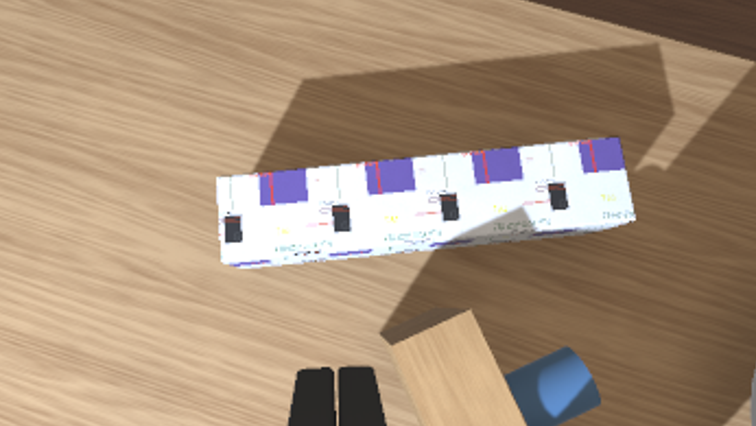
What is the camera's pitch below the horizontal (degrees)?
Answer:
82
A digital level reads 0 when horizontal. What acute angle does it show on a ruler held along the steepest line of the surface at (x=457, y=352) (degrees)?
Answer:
0
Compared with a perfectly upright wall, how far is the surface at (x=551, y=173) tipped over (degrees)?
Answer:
90
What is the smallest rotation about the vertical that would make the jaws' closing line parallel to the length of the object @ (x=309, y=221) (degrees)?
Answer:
3
